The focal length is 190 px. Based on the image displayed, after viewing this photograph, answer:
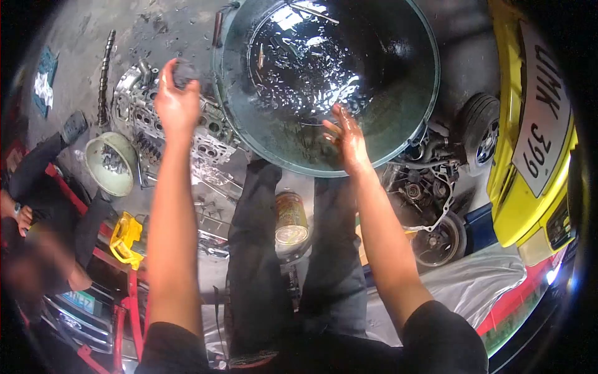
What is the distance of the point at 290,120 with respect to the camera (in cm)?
63.1

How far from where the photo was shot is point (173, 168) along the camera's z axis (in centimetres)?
23.6

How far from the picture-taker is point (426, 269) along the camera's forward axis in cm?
102.8

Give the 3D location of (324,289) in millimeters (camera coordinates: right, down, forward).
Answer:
(84, 236, 425)

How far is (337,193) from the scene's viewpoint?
0.62 metres

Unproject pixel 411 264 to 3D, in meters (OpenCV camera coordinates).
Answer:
(0.211, 0.123, 0.268)

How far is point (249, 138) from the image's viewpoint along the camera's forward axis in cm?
43.7

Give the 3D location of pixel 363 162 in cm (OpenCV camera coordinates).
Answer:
(13.6, -5.9, 33.8)

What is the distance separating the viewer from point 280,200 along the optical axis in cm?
92.9

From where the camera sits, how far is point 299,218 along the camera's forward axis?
0.84 meters

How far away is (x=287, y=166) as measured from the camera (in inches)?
19.36

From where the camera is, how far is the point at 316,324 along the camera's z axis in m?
0.39
